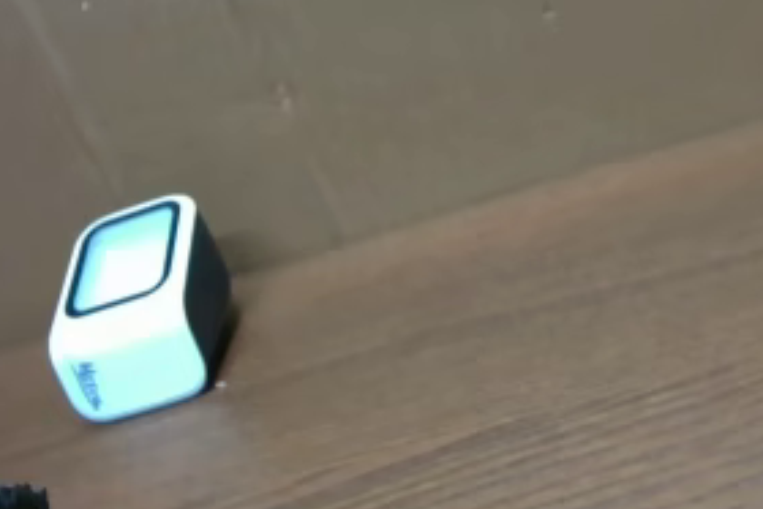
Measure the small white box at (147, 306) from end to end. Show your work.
Physical size ≈ 11.2 cm
Edges: (49, 339), (228, 279)
Apparent size = √((228 − 49)² + (339 − 279)²) = 189 px
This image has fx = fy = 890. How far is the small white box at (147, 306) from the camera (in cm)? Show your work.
Depth = focal length × physical size / apparent size = 890 × 11.2 / 189 = 52.7 cm
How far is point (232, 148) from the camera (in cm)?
63.0
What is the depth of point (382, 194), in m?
0.641
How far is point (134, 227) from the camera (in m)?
0.567
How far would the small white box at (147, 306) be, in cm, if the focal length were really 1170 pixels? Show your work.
Depth = focal length × physical size / apparent size = 1170 × 11.2 / 189 = 69.3 cm
